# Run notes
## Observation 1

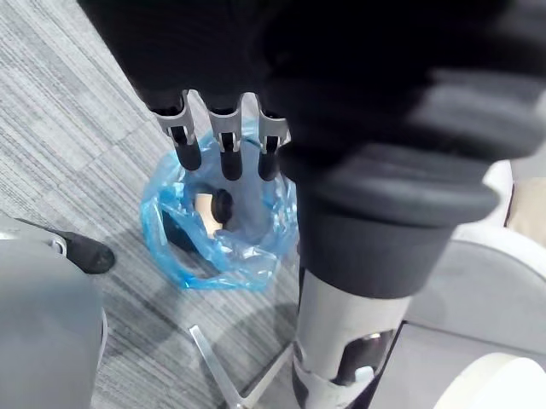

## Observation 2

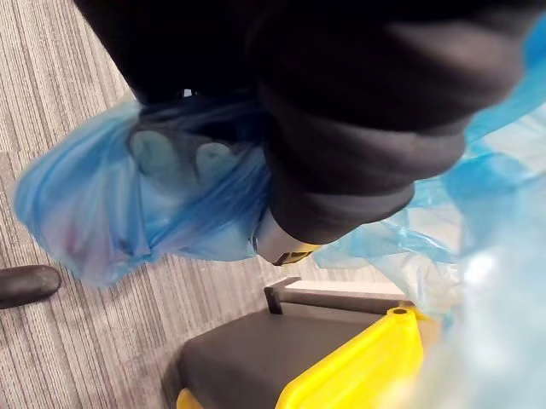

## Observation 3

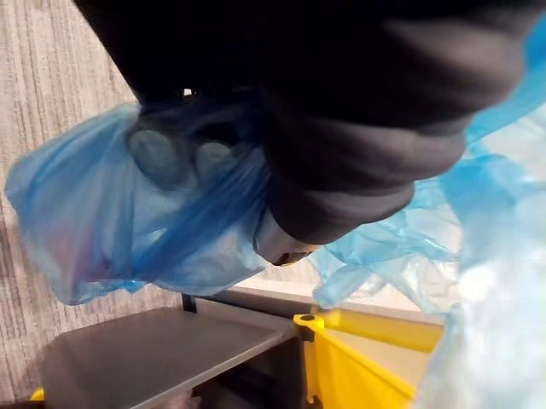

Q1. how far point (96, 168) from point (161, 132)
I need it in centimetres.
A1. Close to 3.9 cm.

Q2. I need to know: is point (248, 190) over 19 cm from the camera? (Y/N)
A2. N

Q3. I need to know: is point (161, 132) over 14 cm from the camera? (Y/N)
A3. N

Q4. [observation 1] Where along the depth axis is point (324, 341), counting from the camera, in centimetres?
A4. Roughly 7.6 cm.

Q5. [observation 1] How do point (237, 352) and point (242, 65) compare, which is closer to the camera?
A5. Point (242, 65) sits closer.

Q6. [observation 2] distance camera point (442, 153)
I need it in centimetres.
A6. Close to 6.4 cm.

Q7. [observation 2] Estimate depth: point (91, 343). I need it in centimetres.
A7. Depth: 50.7 cm.

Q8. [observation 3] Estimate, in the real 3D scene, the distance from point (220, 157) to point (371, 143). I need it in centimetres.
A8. Looks like 5.8 cm.

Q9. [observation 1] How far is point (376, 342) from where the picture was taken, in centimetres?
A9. Somewhere near 7.6 cm.

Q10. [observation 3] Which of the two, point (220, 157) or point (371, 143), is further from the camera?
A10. Looks like point (220, 157).

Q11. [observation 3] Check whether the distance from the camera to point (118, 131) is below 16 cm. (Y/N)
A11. Y

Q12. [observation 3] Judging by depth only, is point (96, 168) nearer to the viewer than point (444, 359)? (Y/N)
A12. Y

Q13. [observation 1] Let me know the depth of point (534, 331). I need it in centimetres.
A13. Somewhere near 58.4 cm.

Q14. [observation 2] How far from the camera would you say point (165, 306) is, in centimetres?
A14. Roughly 58.6 cm from the viewpoint.

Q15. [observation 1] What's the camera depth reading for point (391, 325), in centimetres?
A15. The depth is 7.4 cm.

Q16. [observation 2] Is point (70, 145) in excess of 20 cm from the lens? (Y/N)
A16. N

